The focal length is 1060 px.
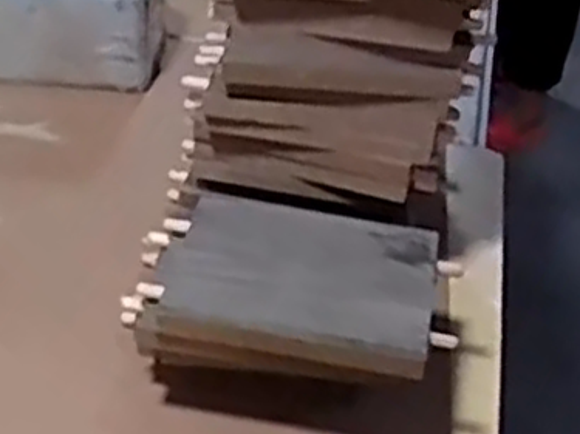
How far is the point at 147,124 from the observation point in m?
0.904

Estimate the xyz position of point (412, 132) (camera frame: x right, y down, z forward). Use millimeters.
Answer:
(81, -57, 714)

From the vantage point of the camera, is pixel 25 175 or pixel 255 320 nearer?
pixel 255 320

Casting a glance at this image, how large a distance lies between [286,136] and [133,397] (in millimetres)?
200

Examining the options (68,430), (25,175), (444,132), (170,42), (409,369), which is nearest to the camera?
(409,369)

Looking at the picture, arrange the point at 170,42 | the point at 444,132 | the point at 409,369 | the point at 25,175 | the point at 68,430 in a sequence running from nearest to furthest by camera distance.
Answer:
the point at 409,369, the point at 68,430, the point at 444,132, the point at 25,175, the point at 170,42

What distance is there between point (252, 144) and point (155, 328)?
0.542 ft

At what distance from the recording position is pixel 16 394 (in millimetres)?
660

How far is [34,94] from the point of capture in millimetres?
962

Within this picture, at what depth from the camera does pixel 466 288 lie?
0.770 metres

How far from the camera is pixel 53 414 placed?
2.145 ft

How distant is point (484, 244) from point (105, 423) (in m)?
0.332

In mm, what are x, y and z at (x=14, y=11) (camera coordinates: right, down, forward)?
(-246, -184, 936)

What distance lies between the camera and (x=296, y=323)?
612mm

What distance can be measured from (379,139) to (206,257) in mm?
148

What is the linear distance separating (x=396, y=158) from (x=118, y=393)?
24.2cm

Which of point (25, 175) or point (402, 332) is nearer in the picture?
point (402, 332)

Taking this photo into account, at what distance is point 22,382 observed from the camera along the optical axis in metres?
0.665

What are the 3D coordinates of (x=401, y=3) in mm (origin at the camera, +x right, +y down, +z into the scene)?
(68, -130, 653)

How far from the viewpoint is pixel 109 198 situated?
32.53 inches

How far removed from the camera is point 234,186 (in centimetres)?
77.0

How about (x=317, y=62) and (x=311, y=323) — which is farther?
(x=317, y=62)

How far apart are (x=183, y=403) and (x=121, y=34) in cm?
39.8
